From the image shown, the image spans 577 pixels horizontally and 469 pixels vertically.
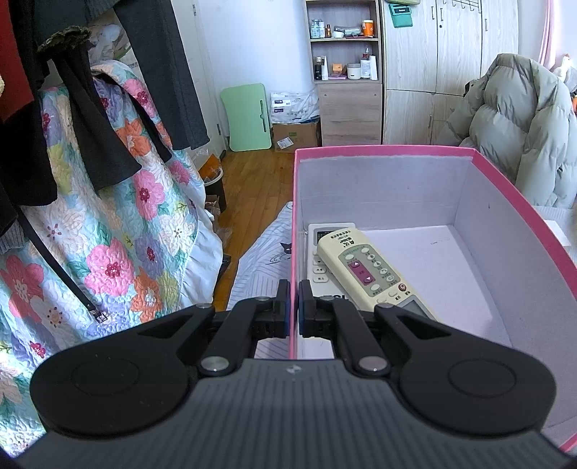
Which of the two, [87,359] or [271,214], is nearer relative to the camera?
[87,359]

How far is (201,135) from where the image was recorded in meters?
0.742

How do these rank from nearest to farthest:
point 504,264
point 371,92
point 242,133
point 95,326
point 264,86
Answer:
point 504,264, point 95,326, point 371,92, point 264,86, point 242,133

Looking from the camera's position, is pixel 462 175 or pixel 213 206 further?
pixel 213 206

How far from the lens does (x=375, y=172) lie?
0.267m

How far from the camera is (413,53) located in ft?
4.607

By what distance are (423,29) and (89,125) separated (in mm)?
1883

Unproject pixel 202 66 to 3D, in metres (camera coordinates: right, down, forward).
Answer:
(-0.699, -1.226, 1.798)

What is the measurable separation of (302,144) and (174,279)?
5.081ft

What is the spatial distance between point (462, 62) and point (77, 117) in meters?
2.140

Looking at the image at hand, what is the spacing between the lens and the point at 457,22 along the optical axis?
116.5 cm

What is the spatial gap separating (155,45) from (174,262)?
737 mm

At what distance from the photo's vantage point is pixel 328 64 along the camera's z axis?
172.1 centimetres

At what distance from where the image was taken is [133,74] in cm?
63.9

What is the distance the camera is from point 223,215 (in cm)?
162.1

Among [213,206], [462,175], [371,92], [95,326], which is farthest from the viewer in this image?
[371,92]

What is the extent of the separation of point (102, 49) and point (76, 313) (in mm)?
769

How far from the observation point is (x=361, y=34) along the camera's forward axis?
1505mm

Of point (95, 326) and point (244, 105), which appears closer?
point (95, 326)

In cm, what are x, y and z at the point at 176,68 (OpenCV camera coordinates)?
(-32.3, -43.5, 62.3)

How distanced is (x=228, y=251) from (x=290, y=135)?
1.145 m

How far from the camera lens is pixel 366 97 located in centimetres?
168.9

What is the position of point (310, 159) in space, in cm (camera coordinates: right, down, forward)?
(1.9, -6.2, 26.2)
